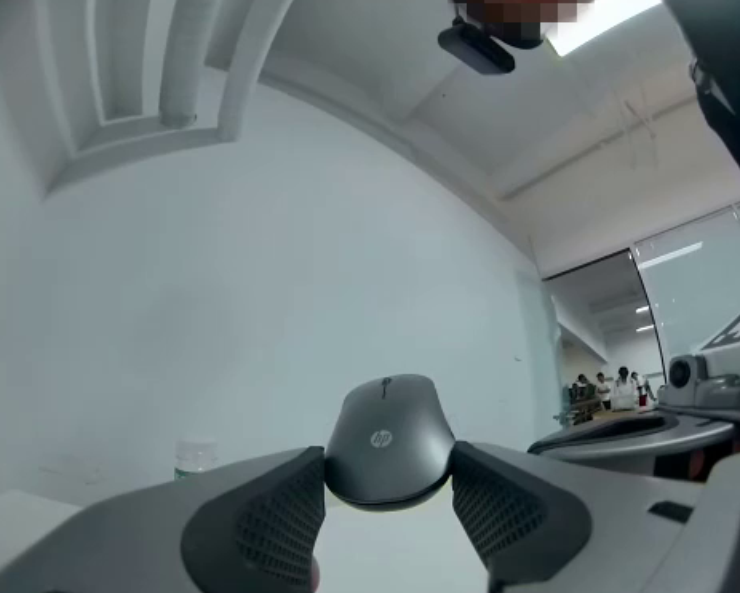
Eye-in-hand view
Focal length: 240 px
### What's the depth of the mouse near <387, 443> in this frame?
That's 0.086 m.

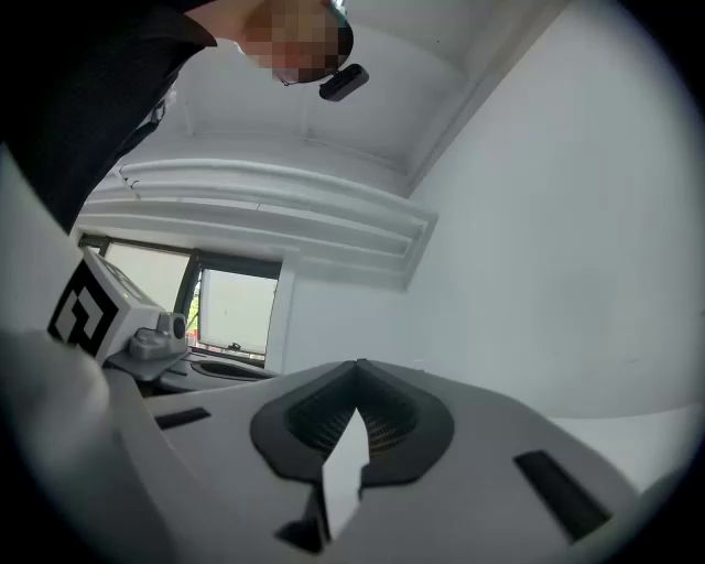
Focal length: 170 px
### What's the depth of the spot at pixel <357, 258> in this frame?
That's 1.474 m.

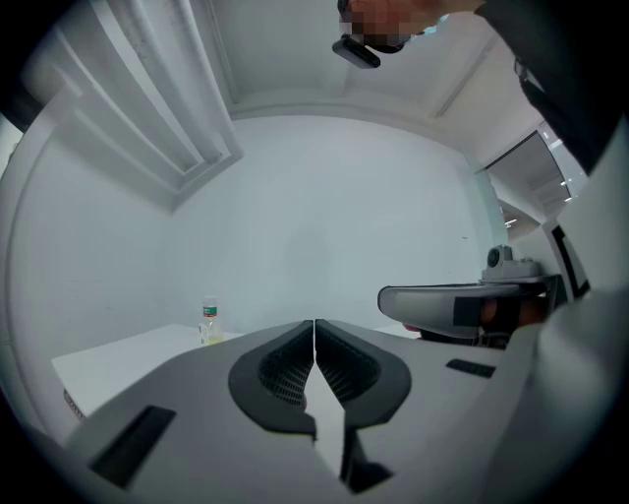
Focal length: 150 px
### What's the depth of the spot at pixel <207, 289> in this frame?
That's 0.768 m.

